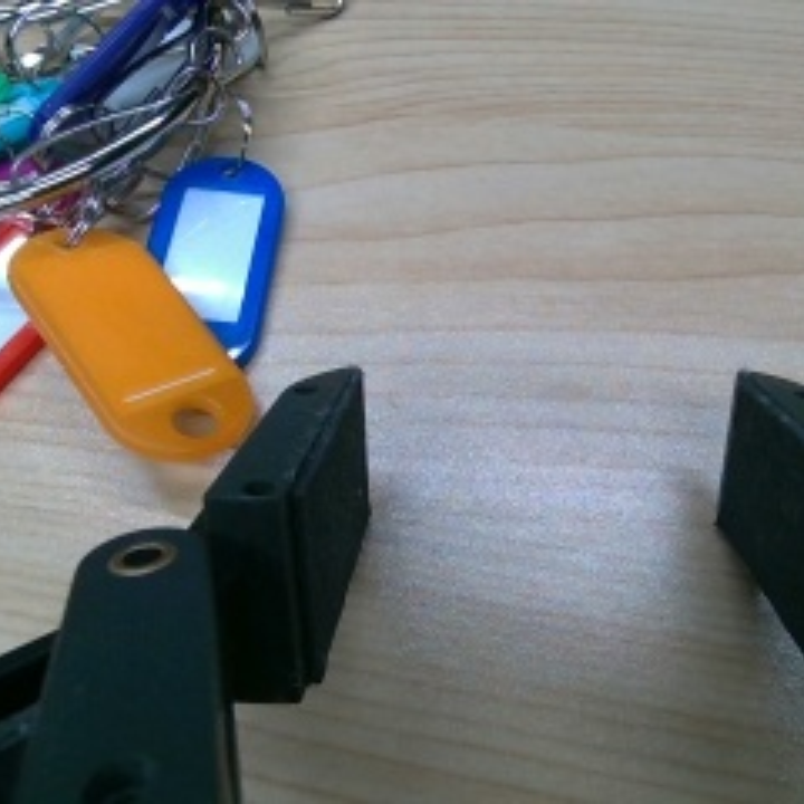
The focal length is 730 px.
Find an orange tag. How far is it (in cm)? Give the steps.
Position in the image: (162, 383)
Endpoints: (79, 383), (186, 301)
Apparent span = √((186 − 79)² + (383 − 301)²) = 135 px
True span ≈ 2.0 cm
Depth = focal length × true span / apparent span = 730 × 2.0 / 135 = 10.8 cm
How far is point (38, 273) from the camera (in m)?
0.111
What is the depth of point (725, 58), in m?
0.162
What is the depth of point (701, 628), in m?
0.103
